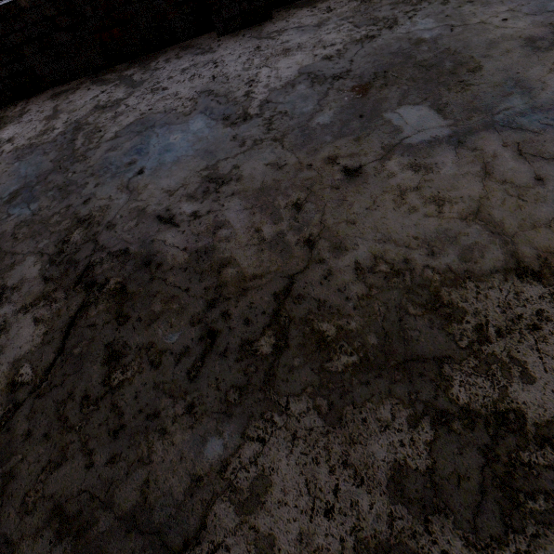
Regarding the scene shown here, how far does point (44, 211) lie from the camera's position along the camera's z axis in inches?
86.1

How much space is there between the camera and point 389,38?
2502 mm

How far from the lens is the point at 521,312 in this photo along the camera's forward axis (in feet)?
4.16

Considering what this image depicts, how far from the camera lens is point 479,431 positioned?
1091 millimetres

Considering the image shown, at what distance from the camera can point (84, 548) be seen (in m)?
1.11

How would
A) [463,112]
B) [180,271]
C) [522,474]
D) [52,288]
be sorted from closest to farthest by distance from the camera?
[522,474] < [180,271] < [52,288] < [463,112]

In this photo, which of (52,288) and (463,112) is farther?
(463,112)

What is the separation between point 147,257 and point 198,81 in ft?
6.33

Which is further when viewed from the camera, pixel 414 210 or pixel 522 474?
pixel 414 210

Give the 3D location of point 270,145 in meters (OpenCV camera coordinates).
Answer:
(-0.04, -0.92, 2.09)

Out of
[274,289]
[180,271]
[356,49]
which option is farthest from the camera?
[356,49]

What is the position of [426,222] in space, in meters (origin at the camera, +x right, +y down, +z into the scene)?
(0.77, -0.28, 1.56)

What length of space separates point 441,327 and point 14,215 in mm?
2945

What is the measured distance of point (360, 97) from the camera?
7.17 feet

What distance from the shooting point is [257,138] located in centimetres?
216

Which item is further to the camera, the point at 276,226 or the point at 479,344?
the point at 276,226

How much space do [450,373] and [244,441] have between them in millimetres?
874

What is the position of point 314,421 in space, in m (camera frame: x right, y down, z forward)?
(0.15, 0.58, 1.20)

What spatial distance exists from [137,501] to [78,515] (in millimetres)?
251

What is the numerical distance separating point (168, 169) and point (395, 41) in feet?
6.97

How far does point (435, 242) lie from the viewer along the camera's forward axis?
1.50 meters

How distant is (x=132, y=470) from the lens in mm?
1220

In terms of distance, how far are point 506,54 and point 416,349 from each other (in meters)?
2.30
